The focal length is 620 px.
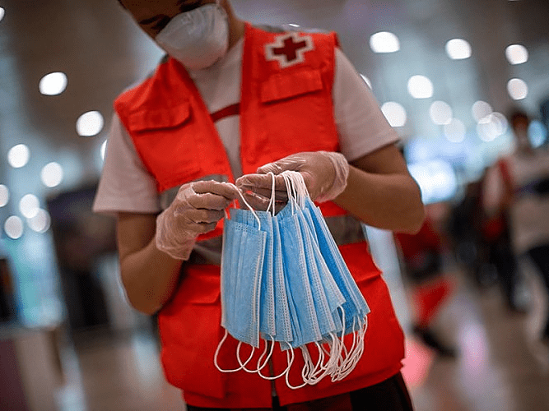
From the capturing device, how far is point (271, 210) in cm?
103

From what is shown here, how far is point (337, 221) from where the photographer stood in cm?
119

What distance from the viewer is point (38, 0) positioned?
82.6 inches

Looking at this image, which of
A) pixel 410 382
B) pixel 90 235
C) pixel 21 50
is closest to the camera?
pixel 21 50

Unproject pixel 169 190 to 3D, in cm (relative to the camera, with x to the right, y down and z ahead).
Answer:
(-21, -3, 122)

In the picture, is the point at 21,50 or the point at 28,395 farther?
the point at 28,395

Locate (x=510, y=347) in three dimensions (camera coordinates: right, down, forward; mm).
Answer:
(1525, 917, 4044)

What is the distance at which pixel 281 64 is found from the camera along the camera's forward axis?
123 centimetres

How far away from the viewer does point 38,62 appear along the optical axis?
2204 mm

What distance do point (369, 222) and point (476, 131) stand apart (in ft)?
6.85

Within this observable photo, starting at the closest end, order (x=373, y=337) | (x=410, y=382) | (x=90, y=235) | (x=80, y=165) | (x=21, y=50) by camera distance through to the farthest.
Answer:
(x=373, y=337), (x=21, y=50), (x=80, y=165), (x=410, y=382), (x=90, y=235)

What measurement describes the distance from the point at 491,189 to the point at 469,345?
5.07 feet

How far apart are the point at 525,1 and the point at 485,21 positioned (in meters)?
0.18

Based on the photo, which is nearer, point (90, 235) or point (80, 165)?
point (80, 165)

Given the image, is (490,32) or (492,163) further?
(492,163)

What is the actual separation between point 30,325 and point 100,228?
185 inches

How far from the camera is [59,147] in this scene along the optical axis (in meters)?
2.42

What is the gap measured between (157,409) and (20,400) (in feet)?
3.12

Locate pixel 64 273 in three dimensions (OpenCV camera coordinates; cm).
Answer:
(-301, 97, 887)

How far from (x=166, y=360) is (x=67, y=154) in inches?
59.0

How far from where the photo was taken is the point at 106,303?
361 inches

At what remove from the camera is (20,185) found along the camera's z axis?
273 cm

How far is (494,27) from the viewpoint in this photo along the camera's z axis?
2.62 meters
